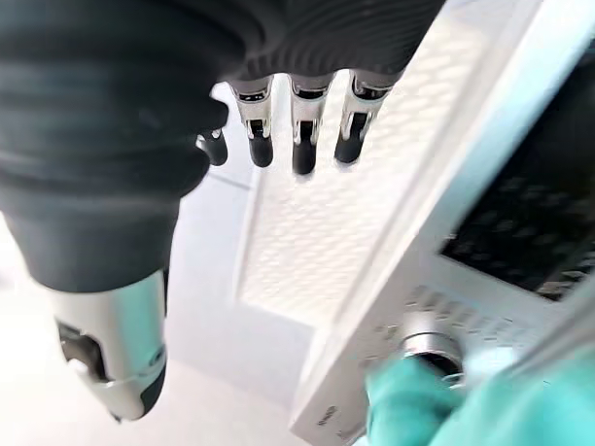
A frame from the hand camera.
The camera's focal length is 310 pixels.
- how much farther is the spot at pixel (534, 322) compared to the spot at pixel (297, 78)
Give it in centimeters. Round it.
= 14
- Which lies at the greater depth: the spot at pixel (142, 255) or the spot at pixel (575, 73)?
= spot at pixel (575, 73)
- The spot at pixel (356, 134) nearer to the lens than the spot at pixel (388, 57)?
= no
